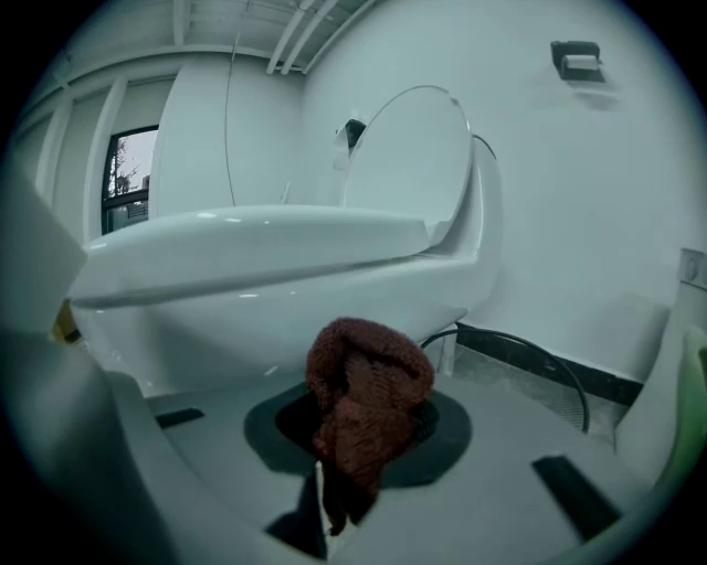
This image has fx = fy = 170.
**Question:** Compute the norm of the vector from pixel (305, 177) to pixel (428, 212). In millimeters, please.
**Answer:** About 1643 mm

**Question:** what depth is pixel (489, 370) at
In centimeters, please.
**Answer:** About 43.8 cm

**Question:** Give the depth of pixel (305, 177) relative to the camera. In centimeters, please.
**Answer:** About 145.3 cm

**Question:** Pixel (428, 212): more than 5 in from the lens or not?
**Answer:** Yes

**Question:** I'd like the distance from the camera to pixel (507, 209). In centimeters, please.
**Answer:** About 41.4 cm

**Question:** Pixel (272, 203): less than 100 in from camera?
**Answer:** Yes

